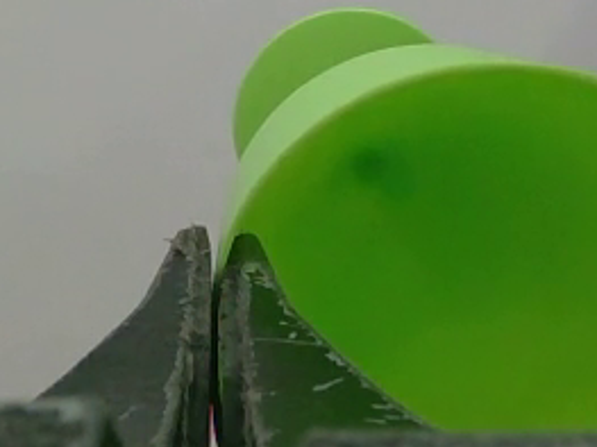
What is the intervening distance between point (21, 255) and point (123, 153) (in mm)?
79

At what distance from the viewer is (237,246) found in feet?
0.448

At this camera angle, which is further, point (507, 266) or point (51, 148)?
point (51, 148)

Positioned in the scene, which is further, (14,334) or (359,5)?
(359,5)

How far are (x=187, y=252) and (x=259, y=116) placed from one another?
143 mm

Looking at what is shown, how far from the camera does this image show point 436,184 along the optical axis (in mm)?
185

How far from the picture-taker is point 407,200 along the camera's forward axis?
19.0cm

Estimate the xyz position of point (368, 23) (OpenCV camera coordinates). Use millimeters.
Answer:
(22, -63, 277)

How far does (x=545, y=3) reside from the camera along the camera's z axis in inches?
22.52

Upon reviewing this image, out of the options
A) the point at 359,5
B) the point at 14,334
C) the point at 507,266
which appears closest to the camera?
the point at 507,266

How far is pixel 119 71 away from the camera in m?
0.492

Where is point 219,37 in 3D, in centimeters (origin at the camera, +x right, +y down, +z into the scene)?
(-4.7, -10.9, 51.0)

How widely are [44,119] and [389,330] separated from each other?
340mm

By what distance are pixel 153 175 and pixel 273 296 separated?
392mm

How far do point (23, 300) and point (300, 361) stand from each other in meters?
0.411

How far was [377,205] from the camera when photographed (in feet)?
0.630

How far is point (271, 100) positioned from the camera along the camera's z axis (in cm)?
27.1

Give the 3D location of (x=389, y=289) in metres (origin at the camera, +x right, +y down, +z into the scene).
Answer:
(0.019, 0.013, 0.191)

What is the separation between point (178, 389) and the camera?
85 millimetres

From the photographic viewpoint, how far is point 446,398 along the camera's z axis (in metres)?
0.182

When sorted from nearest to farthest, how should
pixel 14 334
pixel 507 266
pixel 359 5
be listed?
pixel 507 266, pixel 14 334, pixel 359 5

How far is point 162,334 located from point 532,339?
101 millimetres
